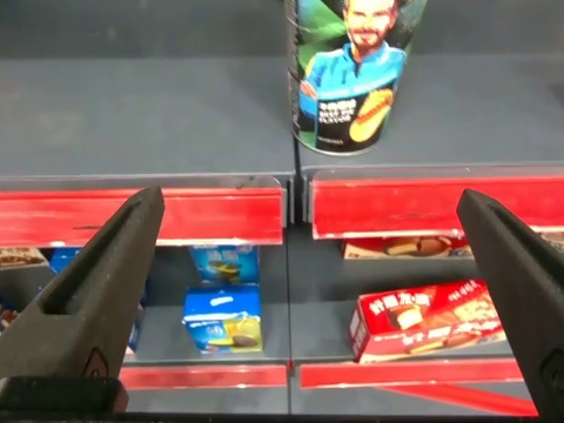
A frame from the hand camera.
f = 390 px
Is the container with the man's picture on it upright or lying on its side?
Upright
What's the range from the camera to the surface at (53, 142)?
27.1 cm
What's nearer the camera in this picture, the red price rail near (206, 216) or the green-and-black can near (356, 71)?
the green-and-black can
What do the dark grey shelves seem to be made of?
Painted metal
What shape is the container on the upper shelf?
A cylinder
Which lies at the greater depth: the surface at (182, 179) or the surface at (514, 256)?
the surface at (182, 179)
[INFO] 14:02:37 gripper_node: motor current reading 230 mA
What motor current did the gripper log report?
The log reported a motor current of 230 mA.
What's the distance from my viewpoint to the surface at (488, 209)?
11.1 cm
